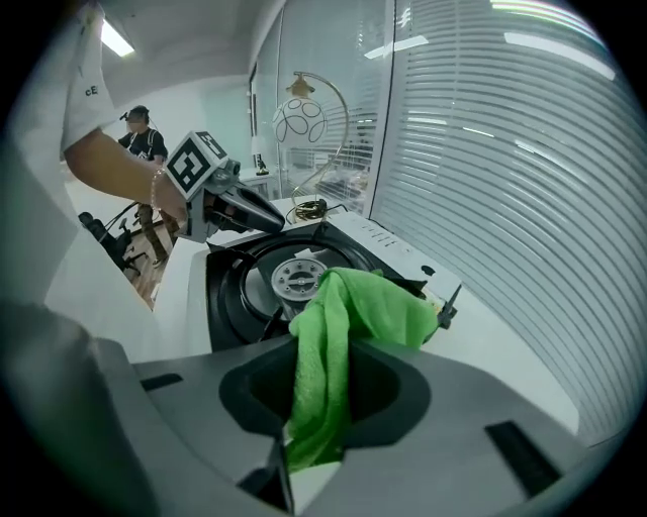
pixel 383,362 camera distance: 2.5 in.
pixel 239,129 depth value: 82.3 in.
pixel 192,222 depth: 7.6 in.
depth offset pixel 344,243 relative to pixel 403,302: 4.6 in.
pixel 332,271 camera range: 4.6 in.
